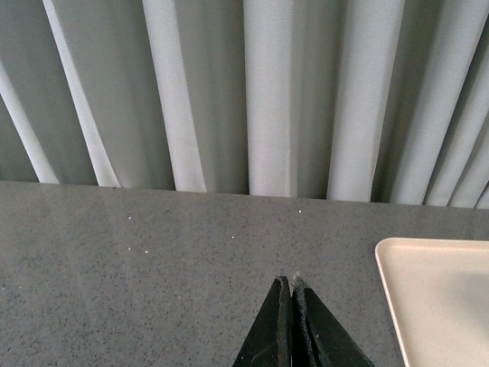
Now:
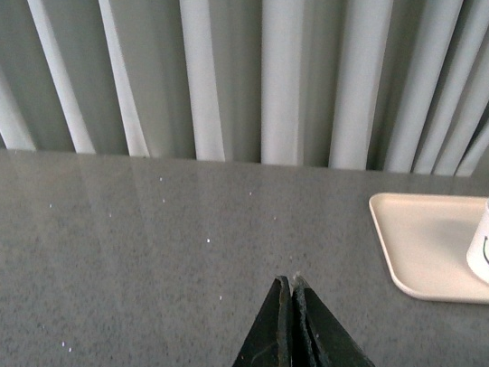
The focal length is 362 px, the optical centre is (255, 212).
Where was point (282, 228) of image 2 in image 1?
[269, 288]
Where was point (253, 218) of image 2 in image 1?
[234, 273]
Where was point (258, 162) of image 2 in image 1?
[245, 193]
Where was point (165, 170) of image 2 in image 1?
[138, 205]
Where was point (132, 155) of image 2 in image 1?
[101, 185]
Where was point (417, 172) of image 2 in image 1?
[430, 204]
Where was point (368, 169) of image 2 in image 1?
[373, 201]
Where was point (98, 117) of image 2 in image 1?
[60, 143]
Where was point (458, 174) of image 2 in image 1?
[480, 207]
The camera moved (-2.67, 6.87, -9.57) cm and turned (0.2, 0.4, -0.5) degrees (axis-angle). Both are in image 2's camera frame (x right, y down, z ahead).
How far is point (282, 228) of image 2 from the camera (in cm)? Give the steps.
In image 1: (269, 288)
Lens distortion: small
With the camera's turn undone = (269, 288) rotated by (-0.2, -0.4, 0.5) degrees = (266, 289)
Shift in y = 289 - 228 = 61 px
Pixels from centre = 289 - 212 = 77 px
Depth = (focal length * move down - pixels from centre * move ahead) / shift = (362 * 6.87 - 77 * (-9.57)) / 61 = (2486.94 - (-736.89)) / 61 = 3223.83 / 61 = 52.8 cm
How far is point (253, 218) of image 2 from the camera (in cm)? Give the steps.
In image 1: (234, 273)
Lens distortion: small
With the camera's turn undone = (234, 273) rotated by (-0.2, -0.4, 0.5) degrees = (231, 274)
Shift in y = 274 - 218 = 56 px
Pixels from centre = 274 - 212 = 62 px
Depth = (focal length * move down - pixels from centre * move ahead) / shift = (362 * 6.87 - 62 * (-9.57)) / 56 = (2486.94 - (-593.34)) / 56 = 3080.28 / 56 = 55.0 cm
